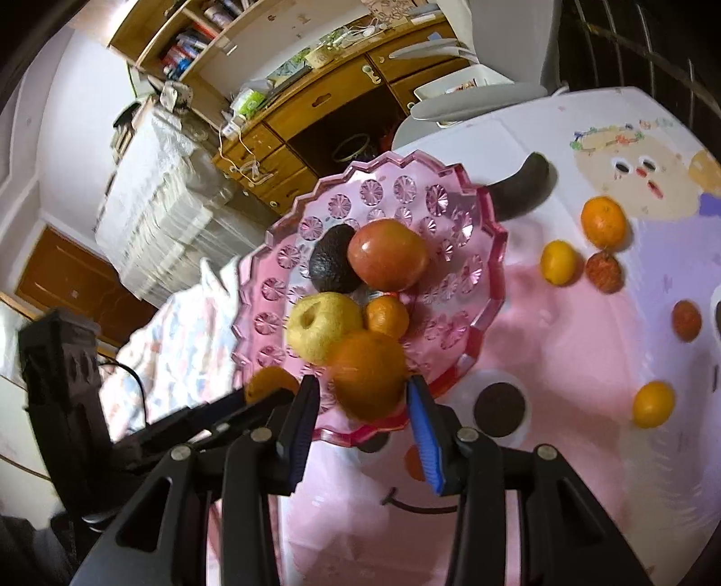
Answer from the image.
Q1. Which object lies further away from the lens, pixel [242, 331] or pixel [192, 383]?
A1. pixel [192, 383]

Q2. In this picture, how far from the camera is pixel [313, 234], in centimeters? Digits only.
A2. 31.8

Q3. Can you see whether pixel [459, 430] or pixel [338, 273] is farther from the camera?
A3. pixel [338, 273]

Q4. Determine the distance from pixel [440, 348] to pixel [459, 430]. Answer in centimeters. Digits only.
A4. 10.1

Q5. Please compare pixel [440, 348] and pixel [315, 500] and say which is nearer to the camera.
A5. pixel [440, 348]

